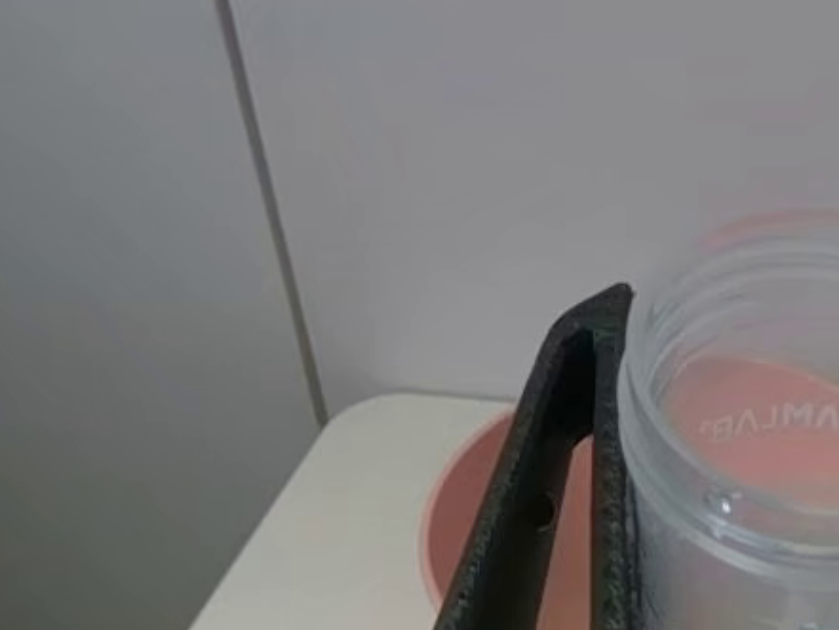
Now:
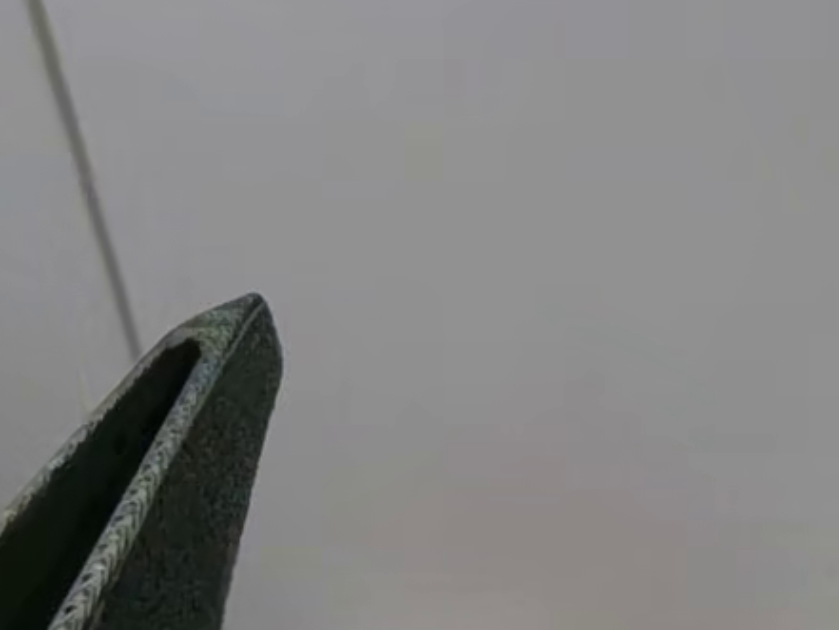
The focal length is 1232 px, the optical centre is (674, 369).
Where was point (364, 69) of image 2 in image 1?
out of view
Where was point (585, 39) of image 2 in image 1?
out of view
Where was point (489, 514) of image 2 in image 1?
[666, 140]
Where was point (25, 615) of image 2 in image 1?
on the gripper
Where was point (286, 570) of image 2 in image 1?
[365, 179]
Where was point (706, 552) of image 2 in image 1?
out of view
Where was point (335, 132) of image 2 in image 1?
out of view
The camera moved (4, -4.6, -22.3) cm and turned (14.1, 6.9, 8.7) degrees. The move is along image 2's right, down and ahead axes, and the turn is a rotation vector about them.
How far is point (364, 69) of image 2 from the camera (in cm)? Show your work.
Match in image 1: out of view, so can't triangulate
Depth ≈ 57.0 cm
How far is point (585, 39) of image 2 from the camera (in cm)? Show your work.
Match in image 1: out of view, so can't triangulate
Depth ≈ 56.5 cm
